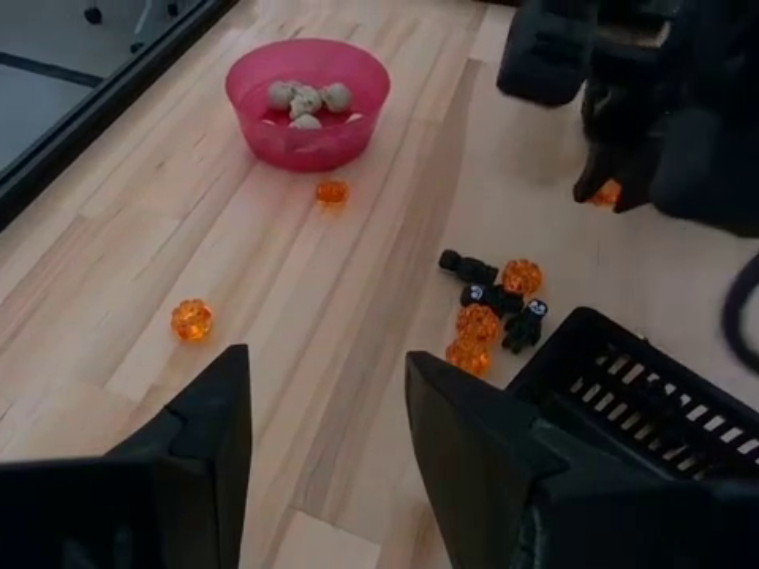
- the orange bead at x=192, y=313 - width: 2 cm.
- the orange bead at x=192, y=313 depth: 29 cm.
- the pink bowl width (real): 11 cm.
